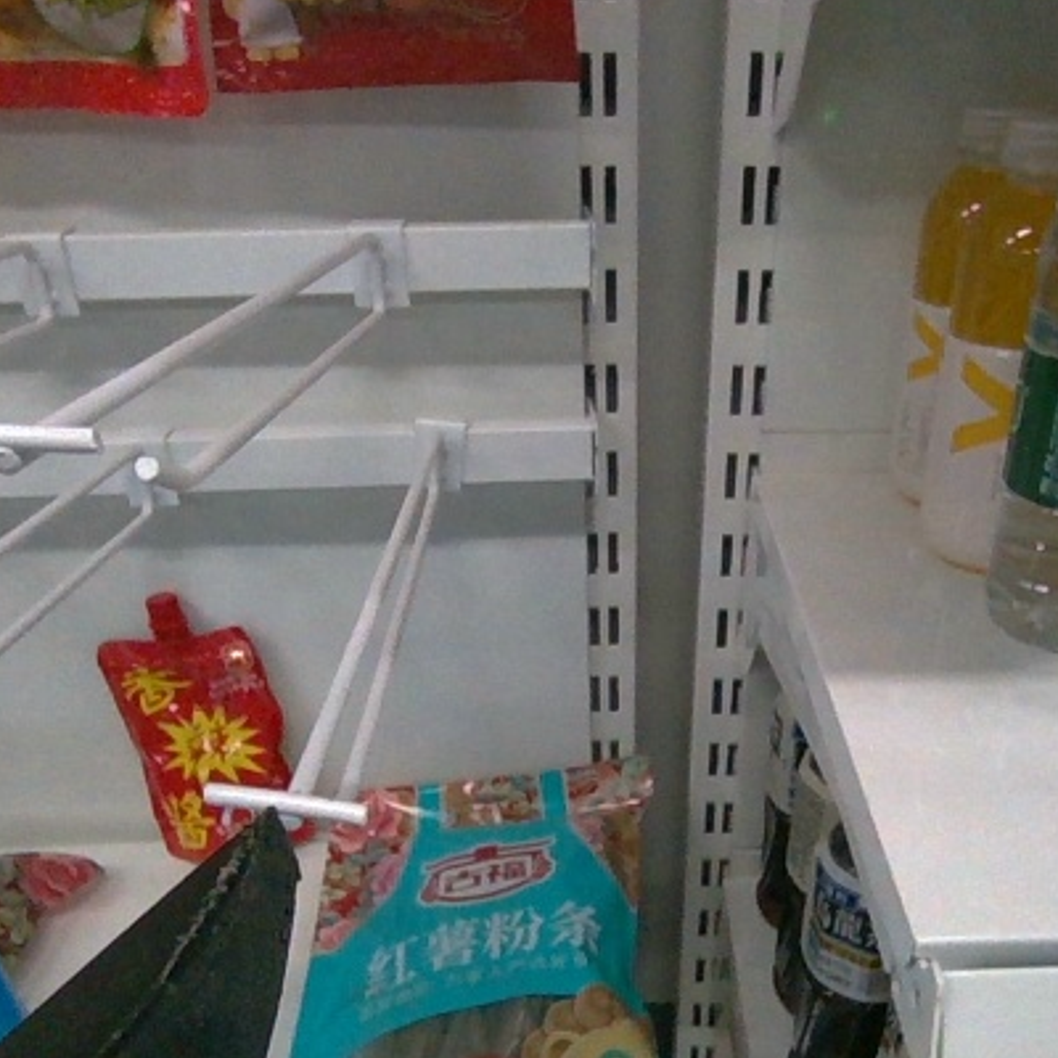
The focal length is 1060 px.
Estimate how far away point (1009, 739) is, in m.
0.367
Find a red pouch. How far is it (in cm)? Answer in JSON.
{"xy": [96, 38], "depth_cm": 41.7}
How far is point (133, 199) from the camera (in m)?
0.475
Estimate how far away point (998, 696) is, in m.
0.391
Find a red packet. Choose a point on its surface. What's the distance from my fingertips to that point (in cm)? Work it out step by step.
Where the fingertips would meet: at (728, 869), depth ≈ 10.0 cm
Red packet: at (197, 704), depth ≈ 61.2 cm
Forward = object depth - fingertip depth = 61.2 - 10.0 = 51.2 cm
Right of the fingertips ≈ -26.4 cm
Down from the fingertips ≈ 2.1 cm
Straight-line distance = sqrt(forward^2 + right^2 + down^2) = sqrt(51.2^2 + (-26.4)^2 + 2.1^2) = 57.6 cm
